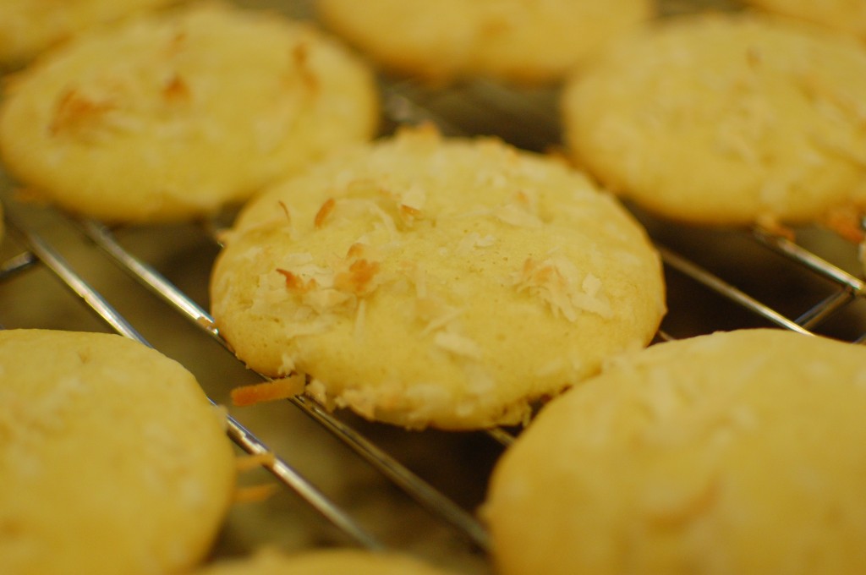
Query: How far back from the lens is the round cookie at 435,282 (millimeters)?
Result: Depth: 150 mm.
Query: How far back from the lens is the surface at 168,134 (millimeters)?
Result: Depth: 182 mm.
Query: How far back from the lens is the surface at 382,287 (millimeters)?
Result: Depth: 149 mm.
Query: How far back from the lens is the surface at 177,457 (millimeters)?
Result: Depth: 135 mm.
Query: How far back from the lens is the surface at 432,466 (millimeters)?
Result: Depth: 171 mm.
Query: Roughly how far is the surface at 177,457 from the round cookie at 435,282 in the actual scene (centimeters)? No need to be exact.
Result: Close to 4 cm.
